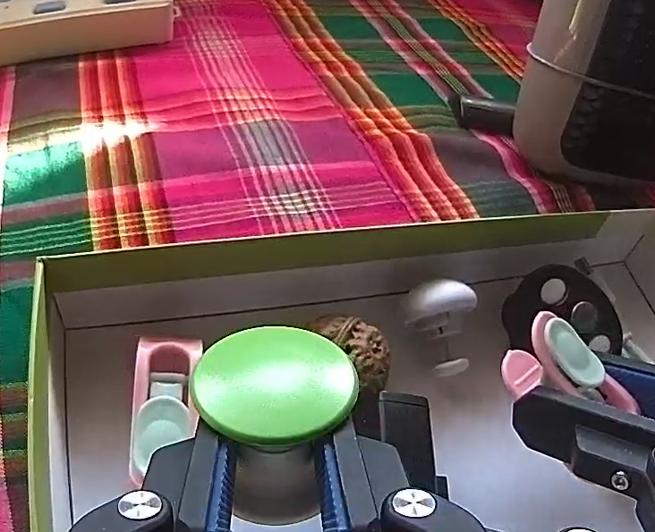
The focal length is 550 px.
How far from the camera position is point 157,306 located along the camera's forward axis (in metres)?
0.163

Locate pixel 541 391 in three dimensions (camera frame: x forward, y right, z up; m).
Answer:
(0.135, 0.057, -0.033)

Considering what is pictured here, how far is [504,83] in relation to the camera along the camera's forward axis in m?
0.336

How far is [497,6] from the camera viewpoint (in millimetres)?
438

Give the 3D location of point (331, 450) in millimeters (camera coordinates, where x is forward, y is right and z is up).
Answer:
(96, 1, -33)

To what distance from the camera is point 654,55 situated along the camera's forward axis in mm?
209

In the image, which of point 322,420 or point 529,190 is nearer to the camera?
point 322,420

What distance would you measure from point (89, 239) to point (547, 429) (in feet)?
0.537

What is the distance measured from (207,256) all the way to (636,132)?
21.5cm

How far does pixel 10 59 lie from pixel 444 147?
23.8cm

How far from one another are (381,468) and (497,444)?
0.089 metres

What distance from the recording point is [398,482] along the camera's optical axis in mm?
89

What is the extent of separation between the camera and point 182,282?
159 mm

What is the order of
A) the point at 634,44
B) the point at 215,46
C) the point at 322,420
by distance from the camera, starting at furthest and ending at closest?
the point at 215,46
the point at 634,44
the point at 322,420

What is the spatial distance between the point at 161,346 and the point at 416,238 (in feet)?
0.279

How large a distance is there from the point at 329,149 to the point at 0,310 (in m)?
0.156

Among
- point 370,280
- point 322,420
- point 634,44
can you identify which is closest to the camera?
point 322,420

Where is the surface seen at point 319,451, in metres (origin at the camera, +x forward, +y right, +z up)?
(0.097, -0.001, -0.034)

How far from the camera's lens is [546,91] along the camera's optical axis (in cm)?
23.3

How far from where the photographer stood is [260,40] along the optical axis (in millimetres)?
311

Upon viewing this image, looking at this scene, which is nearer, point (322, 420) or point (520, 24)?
point (322, 420)

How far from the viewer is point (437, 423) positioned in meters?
0.167

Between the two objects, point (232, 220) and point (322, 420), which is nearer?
point (322, 420)
